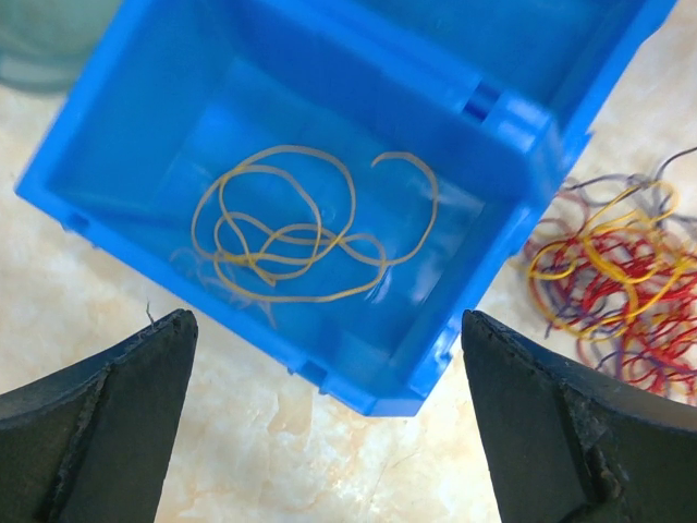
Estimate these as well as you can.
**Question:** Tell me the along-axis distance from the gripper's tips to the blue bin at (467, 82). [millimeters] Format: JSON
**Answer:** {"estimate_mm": 115}

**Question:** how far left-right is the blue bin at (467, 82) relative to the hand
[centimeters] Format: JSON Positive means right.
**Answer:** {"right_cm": 6.3}

